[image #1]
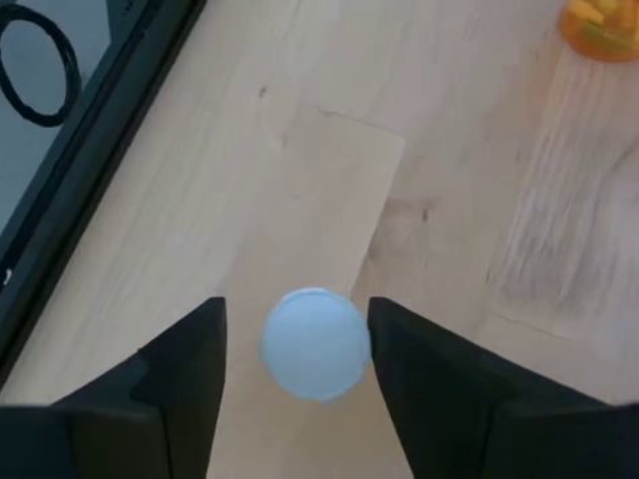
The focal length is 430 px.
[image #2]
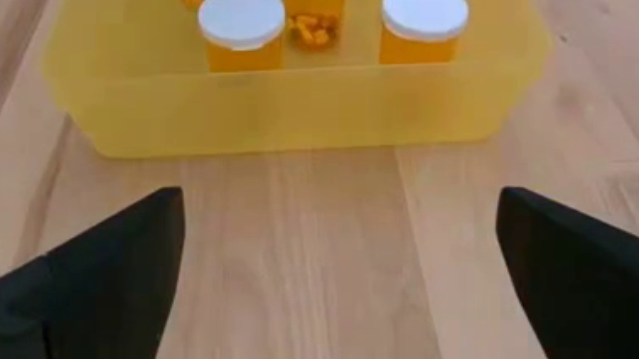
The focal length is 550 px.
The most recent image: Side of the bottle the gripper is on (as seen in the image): left
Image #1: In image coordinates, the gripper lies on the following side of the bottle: left.
